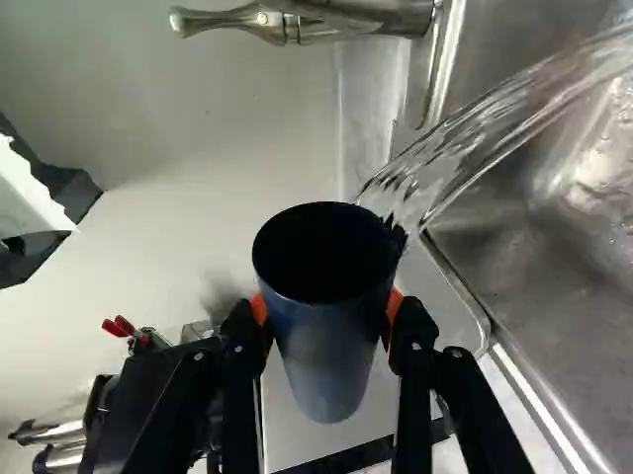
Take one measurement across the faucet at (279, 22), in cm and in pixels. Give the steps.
True size ≈ 25.5 cm
Endpoints: (170, 22), (430, 22)
Size in the image = 430 - 170 = 260 px
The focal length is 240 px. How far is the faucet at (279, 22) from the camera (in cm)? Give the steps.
Depth = focal length · true size / size in the image = 240 · 25.5 / 260 = 23.5 cm
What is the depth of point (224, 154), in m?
0.419
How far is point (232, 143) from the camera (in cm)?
40.9
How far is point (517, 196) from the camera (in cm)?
36.9
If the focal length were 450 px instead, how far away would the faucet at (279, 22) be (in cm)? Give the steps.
Depth = focal length · true size / size in the image = 450 · 25.5 / 260 = 44.1 cm
